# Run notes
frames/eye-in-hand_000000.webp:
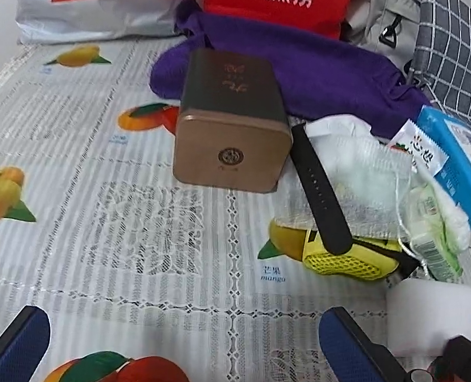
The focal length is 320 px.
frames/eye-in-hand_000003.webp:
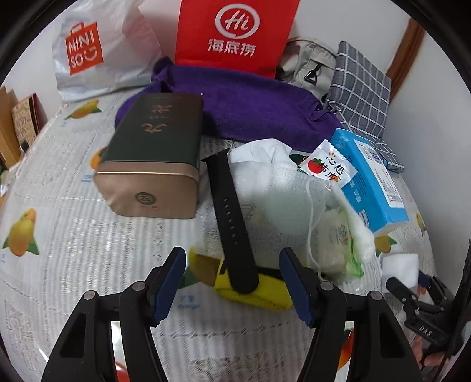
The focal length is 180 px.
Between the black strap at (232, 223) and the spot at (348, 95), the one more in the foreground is the black strap at (232, 223).
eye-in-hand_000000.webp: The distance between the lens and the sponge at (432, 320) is 17.8cm.
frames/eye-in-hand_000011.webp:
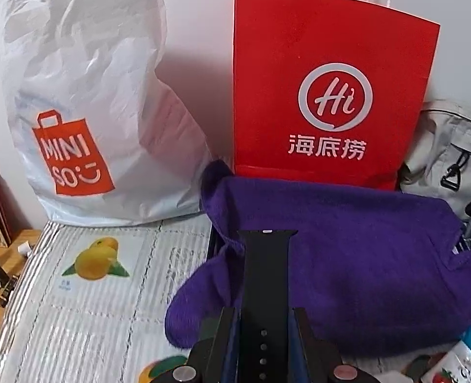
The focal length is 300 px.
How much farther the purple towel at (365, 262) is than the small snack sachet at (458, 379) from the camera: 14.0cm.
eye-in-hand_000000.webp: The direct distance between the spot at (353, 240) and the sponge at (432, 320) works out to 8.3cm.
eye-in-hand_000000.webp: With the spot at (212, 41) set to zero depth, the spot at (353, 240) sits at -22.5cm.
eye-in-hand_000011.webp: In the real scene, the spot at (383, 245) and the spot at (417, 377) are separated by 17.5cm, point to point.
